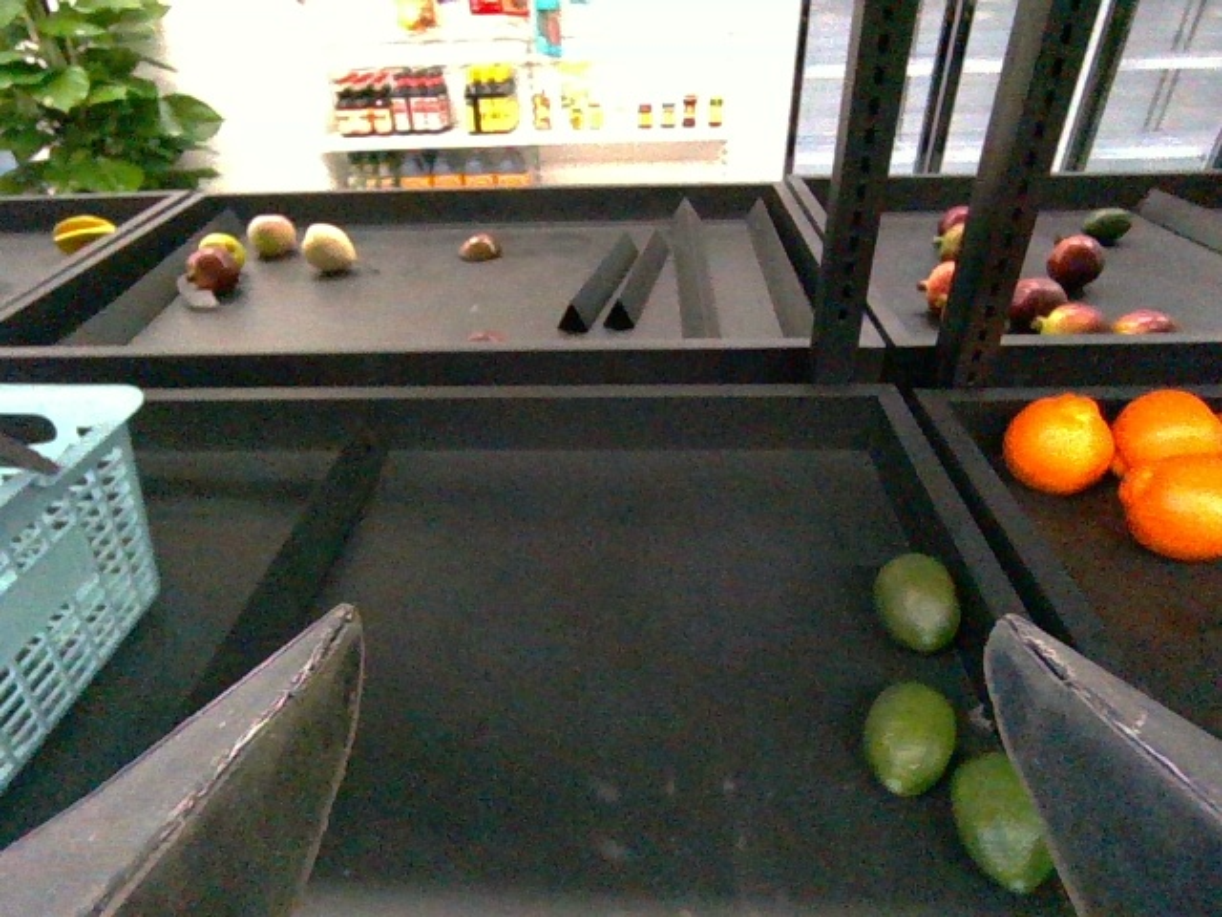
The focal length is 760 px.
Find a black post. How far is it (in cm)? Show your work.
Position in the image: (1051, 37)
Edge pixels: (976, 180), (1037, 197)
Span in pixels = √((1037 − 976)² + (197 − 180)²) = 63 px
Actual span ≈ 5.7 cm
Depth = focal length × actual span / span in pixels = 760 × 5.7 / 63 = 68.8 cm
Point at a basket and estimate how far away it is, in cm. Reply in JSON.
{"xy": [79, 568], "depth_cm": 55.4}
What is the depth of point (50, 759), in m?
0.528
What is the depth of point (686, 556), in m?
0.716
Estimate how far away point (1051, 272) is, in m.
1.189
